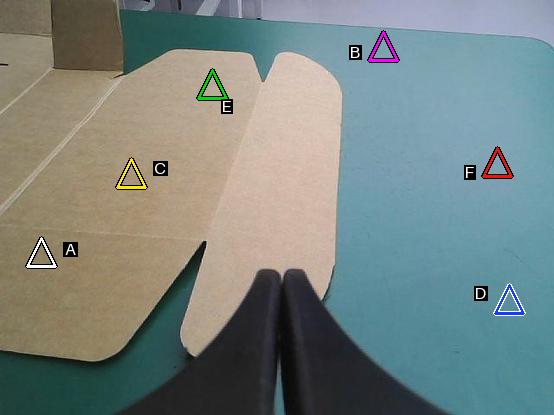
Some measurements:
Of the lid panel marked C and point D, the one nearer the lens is point D.
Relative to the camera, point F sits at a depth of 378 mm.
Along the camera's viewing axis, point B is 562 mm out.
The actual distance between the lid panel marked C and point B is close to 375 mm.
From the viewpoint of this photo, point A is 289 mm away.
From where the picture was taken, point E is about 475 mm away.
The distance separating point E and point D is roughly 351 mm.
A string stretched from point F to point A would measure 368 mm.
